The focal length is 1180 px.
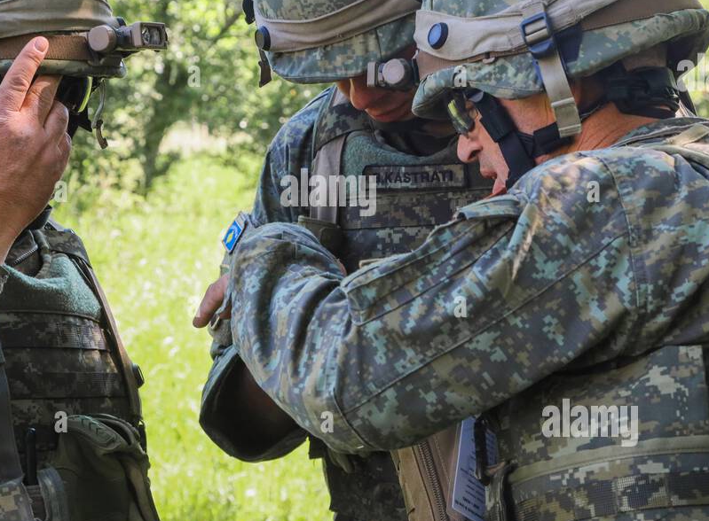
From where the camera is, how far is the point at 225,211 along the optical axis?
12.5m

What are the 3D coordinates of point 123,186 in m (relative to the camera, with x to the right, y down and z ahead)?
(-2.29, -0.73, 11.59)

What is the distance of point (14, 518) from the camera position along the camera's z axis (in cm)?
257

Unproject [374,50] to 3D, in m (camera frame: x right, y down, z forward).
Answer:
(0.05, -0.56, 3.12)

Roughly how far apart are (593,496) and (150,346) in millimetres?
4988

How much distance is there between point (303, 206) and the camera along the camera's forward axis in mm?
3319

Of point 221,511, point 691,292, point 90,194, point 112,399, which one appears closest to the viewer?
point 691,292

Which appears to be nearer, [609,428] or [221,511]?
[609,428]

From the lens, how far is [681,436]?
86.6 inches

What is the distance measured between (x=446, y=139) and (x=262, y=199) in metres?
0.56

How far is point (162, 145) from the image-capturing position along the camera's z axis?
45.1 feet

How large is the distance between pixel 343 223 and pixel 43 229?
2.66 feet

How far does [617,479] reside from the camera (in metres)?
2.23

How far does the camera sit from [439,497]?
2.62 metres

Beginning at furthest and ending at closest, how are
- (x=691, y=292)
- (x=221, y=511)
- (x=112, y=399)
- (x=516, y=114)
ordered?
(x=221, y=511)
(x=112, y=399)
(x=516, y=114)
(x=691, y=292)

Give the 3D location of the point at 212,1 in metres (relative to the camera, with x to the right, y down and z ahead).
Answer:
(-1.40, -2.56, 11.54)

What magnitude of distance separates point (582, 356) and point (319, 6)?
1.32 m

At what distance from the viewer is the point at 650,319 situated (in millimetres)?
2213

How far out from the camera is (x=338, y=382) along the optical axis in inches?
88.0

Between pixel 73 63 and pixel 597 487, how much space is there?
156 cm

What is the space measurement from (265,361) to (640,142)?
2.91ft

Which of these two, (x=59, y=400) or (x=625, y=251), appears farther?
(x=59, y=400)
